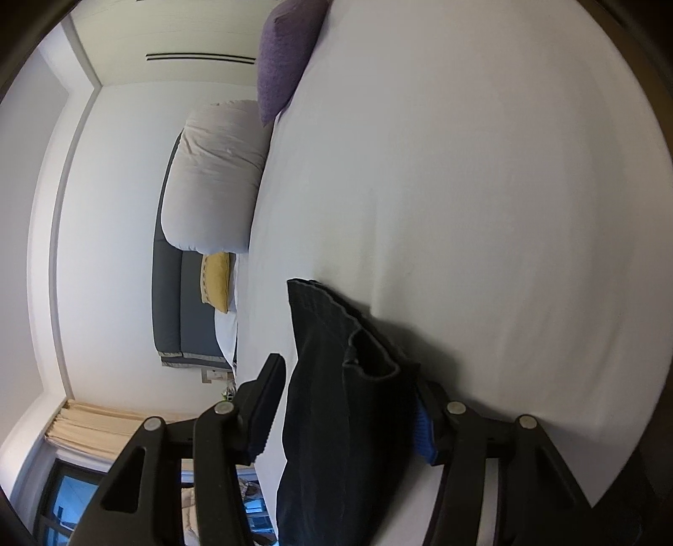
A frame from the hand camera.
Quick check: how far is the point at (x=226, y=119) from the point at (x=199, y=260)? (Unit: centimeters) around 124.3 cm
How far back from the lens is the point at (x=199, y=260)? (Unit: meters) around 1.725 m
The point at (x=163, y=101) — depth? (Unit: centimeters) around 141.8 cm
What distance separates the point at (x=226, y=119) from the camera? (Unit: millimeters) around 732 mm
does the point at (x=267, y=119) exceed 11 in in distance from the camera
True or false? true
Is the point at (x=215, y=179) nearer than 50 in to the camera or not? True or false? true
